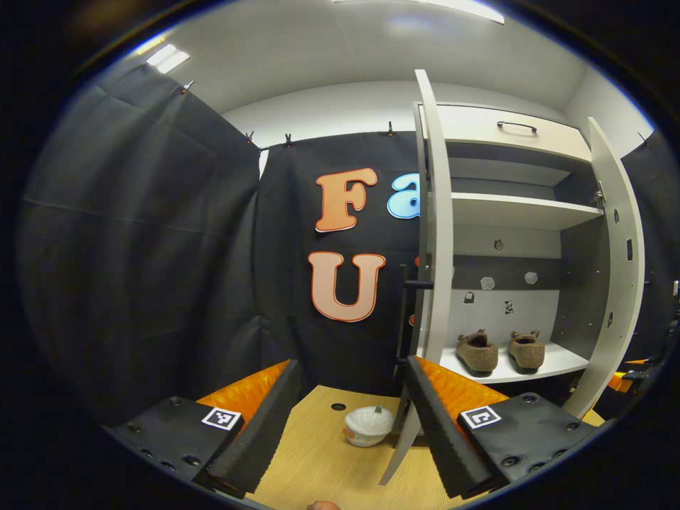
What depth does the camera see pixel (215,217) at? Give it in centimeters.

72.4

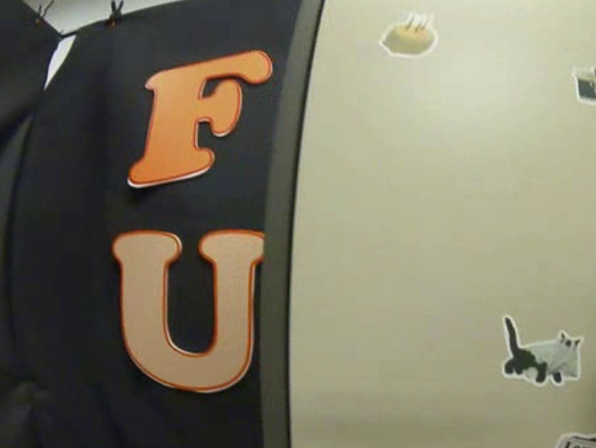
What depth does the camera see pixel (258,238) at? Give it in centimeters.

67.2

